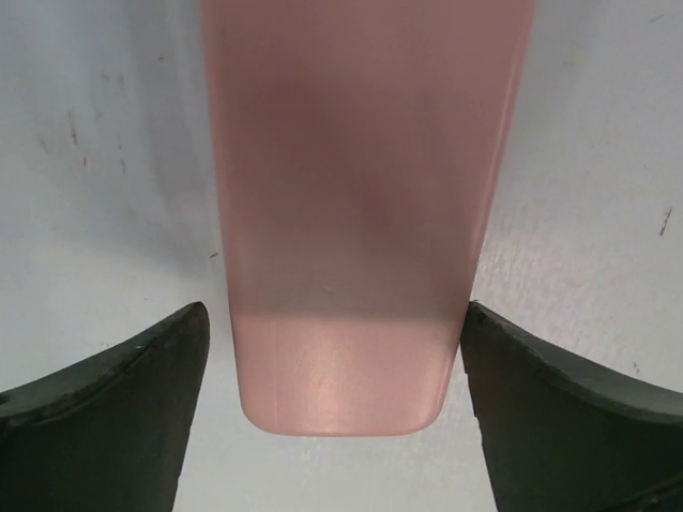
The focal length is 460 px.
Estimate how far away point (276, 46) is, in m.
0.094
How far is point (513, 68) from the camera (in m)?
0.100
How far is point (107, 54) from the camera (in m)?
0.121
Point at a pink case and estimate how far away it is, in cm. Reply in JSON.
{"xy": [363, 86], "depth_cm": 9.9}
